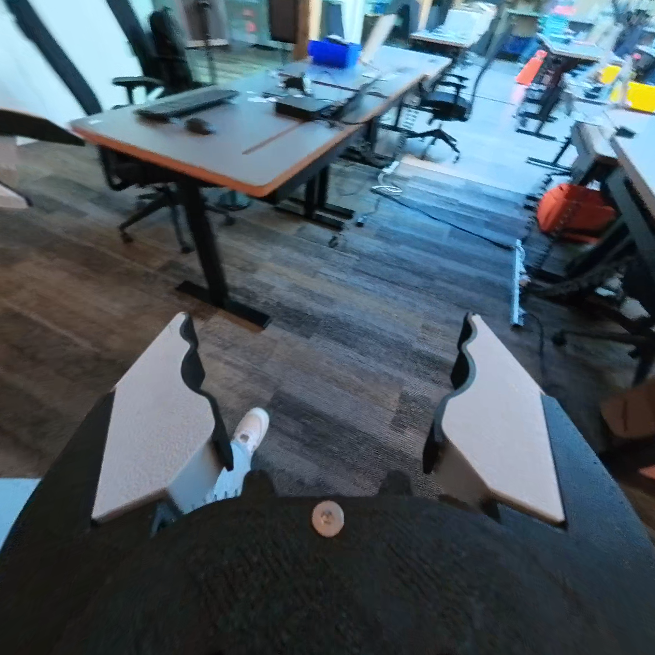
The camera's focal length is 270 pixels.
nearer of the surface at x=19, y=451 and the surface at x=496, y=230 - the surface at x=19, y=451
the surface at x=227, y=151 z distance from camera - 0.89 m
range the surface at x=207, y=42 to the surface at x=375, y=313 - 1.72 m
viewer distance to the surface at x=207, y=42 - 1.48 m
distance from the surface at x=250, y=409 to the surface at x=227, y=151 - 0.94 m
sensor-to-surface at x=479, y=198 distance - 2.53 m
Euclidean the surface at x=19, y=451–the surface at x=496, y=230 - 3.00 m
